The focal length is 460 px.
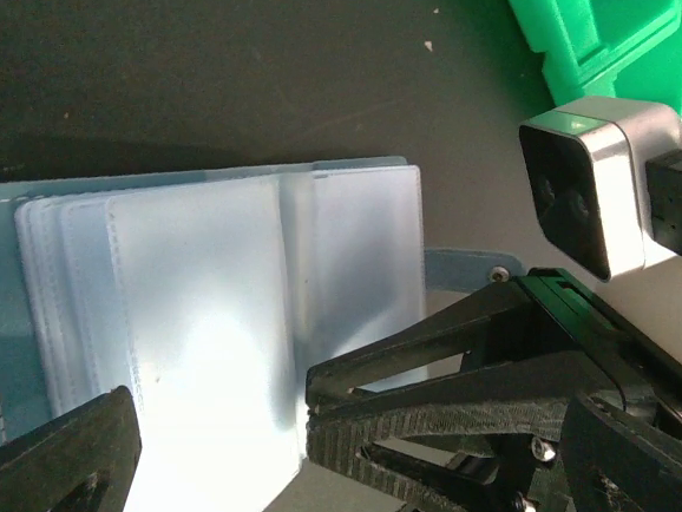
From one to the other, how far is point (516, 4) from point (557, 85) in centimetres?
8.3

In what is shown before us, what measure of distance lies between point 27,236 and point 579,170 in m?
0.12

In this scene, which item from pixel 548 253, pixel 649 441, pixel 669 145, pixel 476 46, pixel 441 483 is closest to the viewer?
pixel 649 441

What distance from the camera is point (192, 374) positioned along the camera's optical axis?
11.5 centimetres

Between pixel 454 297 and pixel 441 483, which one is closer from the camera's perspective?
pixel 441 483

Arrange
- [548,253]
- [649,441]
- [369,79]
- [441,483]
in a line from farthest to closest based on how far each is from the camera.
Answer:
[548,253] > [369,79] > [441,483] > [649,441]

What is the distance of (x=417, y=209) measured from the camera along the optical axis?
19.1 cm

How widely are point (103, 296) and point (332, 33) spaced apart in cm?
11.8

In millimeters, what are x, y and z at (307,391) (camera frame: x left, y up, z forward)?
(11, -44, 150)

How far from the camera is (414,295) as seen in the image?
191mm

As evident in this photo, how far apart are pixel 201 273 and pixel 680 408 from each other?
12.3 cm

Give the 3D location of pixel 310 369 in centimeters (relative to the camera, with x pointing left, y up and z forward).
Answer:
(1.0, -3.7, 15.1)

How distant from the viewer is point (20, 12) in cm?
9.4

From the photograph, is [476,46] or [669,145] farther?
[476,46]

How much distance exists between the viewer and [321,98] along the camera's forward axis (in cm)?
16.1

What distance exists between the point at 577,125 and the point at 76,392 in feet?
0.42

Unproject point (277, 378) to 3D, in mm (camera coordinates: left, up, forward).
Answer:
(19, -37, 140)

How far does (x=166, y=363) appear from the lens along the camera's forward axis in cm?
10.9

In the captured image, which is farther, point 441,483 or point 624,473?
point 441,483

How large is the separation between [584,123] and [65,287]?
122 mm

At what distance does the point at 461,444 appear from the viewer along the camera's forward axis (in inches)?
6.09

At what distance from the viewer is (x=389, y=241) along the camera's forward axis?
0.583 ft

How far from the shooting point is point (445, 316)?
0.511 feet
